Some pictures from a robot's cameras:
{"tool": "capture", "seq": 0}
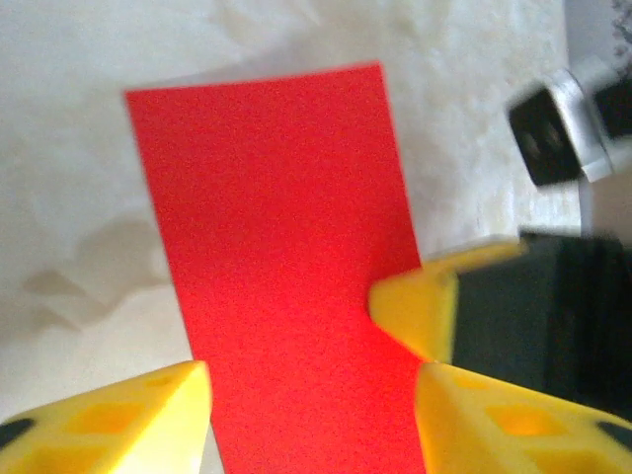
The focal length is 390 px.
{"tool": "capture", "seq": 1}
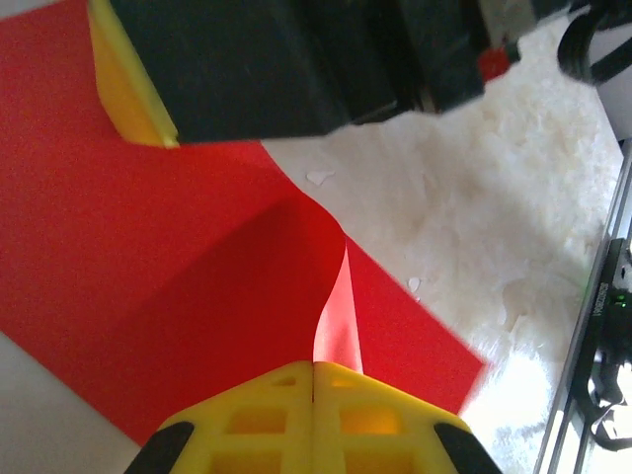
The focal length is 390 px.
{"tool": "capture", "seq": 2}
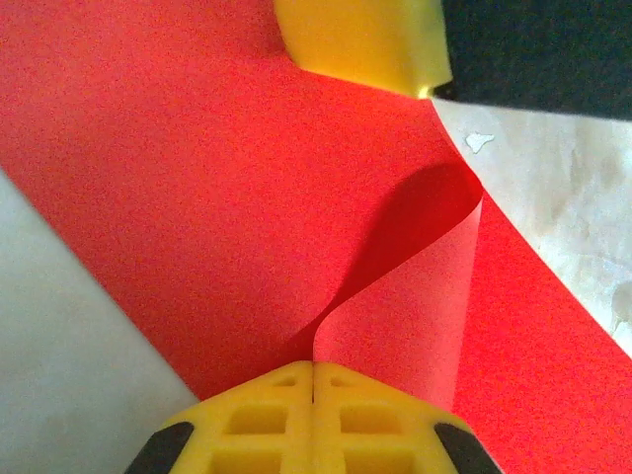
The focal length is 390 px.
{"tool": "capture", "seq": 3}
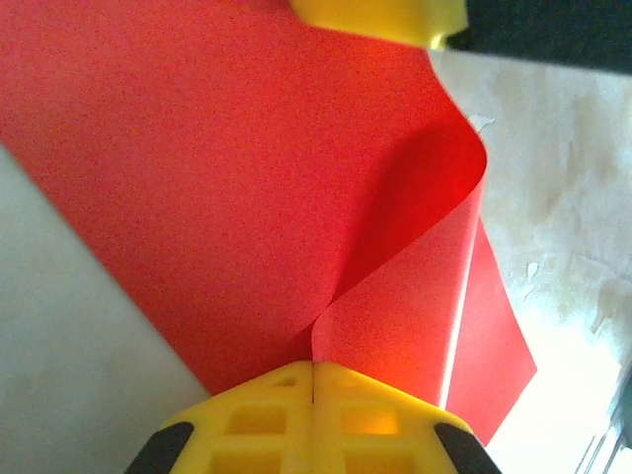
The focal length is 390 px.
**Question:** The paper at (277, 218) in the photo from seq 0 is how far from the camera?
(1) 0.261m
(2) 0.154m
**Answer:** 2

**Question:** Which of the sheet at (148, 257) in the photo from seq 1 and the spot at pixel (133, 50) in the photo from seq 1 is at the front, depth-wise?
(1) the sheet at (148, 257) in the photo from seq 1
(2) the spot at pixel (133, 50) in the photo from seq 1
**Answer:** 2

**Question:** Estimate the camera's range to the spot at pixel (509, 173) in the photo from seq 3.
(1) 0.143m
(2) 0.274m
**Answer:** 1

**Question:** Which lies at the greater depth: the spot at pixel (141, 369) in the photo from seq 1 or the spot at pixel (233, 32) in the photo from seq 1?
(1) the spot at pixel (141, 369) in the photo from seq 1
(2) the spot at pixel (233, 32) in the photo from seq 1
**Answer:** 1

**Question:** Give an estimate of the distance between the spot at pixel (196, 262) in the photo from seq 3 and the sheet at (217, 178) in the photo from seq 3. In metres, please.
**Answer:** 0.017m

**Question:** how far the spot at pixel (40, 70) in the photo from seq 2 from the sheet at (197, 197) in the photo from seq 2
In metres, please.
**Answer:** 0.033m

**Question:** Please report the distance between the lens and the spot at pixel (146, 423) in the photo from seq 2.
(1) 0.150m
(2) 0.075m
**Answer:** 2

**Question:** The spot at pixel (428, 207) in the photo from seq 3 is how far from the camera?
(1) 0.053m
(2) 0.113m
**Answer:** 2

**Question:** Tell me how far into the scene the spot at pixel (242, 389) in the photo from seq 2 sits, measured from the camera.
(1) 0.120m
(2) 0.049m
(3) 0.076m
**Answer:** 3

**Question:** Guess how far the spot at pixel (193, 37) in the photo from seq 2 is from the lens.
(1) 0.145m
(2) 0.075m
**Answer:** 2

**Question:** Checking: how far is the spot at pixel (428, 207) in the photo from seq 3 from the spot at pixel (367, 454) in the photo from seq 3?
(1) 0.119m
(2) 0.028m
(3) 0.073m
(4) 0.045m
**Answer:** 3

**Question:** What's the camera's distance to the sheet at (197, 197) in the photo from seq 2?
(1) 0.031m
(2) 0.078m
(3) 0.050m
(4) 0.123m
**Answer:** 2

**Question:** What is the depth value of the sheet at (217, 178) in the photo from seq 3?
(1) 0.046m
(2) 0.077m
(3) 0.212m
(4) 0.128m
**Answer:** 2

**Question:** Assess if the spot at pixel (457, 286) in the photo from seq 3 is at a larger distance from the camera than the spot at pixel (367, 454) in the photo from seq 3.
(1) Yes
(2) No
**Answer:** 1

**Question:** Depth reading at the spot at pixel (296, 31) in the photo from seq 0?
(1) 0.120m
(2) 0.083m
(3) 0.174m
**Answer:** 3

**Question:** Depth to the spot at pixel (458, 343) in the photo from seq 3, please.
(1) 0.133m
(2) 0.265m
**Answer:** 1

